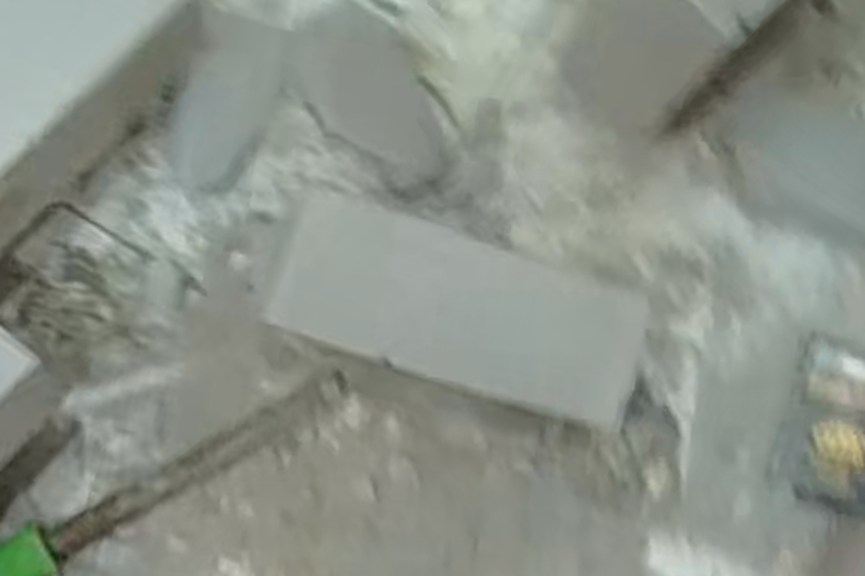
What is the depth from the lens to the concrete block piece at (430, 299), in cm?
70.3
